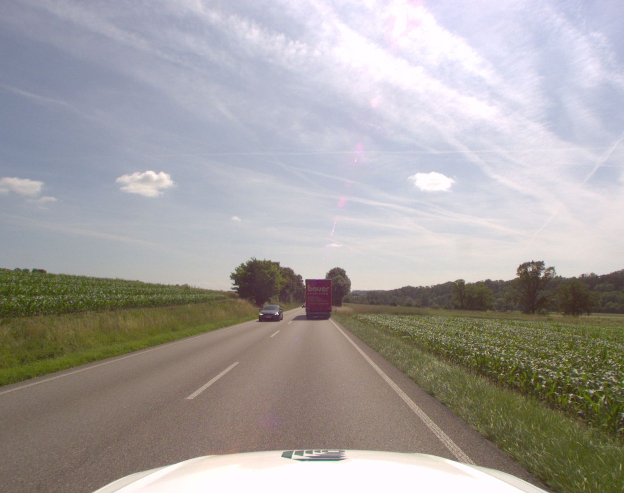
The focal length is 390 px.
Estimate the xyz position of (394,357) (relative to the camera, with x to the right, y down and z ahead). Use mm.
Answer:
(2195, 2928, 10112)

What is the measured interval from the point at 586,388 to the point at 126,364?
34.7 feet

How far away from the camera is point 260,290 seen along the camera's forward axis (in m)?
64.9

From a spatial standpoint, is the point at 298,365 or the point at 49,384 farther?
the point at 298,365

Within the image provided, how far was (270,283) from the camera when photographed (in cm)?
6448

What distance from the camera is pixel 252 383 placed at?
23.6 ft

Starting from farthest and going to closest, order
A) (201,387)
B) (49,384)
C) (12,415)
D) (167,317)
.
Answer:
(167,317) → (49,384) → (201,387) → (12,415)

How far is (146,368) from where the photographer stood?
9.15 m

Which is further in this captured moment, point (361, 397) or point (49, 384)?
point (49, 384)

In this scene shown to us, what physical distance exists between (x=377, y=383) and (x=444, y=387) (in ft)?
4.13

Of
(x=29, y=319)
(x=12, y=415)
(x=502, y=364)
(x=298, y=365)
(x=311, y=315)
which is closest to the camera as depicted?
(x=12, y=415)

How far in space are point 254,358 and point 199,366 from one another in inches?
70.2

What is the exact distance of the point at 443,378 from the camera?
7299 mm

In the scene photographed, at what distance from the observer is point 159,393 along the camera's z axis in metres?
6.42

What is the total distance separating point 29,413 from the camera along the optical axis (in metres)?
5.20

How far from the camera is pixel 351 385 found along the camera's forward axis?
6.85m

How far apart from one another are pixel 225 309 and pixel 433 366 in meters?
36.2

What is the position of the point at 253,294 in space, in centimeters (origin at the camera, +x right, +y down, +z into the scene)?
(-997, 806, 6516)

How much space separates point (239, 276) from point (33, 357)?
6103 cm

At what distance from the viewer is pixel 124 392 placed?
657cm

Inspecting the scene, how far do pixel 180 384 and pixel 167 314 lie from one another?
63.9 feet

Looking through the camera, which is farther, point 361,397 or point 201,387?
point 201,387

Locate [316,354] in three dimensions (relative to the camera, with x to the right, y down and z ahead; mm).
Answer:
(116, 3179, 11289)
